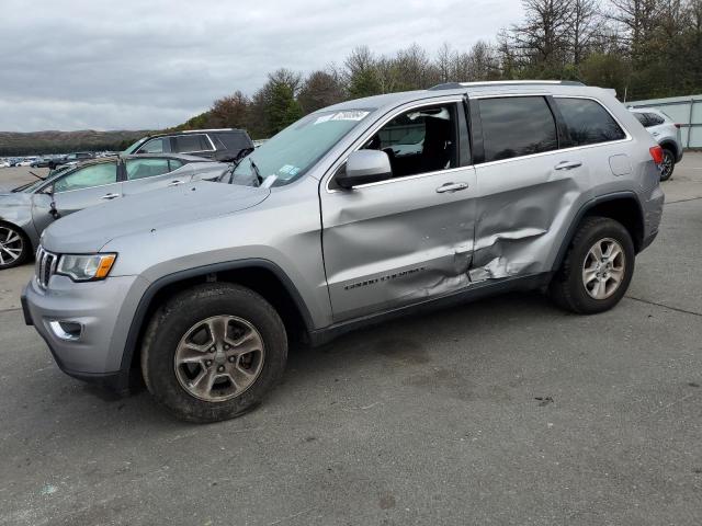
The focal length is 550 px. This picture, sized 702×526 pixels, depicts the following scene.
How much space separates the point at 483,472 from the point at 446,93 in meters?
2.49

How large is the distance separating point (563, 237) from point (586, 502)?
2.23 meters

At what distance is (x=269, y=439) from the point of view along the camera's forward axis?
3.03 m

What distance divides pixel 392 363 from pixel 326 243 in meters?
1.10

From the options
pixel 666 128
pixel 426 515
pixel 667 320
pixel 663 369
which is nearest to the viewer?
pixel 426 515

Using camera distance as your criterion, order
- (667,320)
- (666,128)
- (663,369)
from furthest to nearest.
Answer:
(666,128)
(667,320)
(663,369)

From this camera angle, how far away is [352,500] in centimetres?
249

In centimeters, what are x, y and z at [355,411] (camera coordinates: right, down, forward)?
(3, 88, 327)

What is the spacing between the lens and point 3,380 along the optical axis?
4.02 m

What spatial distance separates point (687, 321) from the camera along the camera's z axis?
169 inches

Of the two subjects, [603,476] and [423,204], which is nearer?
[603,476]

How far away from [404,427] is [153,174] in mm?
7043

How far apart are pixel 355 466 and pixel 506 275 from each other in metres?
1.92

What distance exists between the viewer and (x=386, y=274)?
11.5 ft

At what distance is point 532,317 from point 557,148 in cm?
138

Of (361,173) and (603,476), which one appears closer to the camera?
(603,476)

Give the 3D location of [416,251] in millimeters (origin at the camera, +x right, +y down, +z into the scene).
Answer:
(424, -75, 3596)

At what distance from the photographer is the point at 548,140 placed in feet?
13.5

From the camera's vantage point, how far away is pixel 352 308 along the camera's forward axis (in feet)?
11.3

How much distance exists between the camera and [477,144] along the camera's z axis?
3832 mm

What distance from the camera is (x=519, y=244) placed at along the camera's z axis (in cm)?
404

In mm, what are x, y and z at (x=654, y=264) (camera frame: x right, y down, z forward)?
(3243, 18, 5918)

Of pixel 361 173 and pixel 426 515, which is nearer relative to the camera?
pixel 426 515
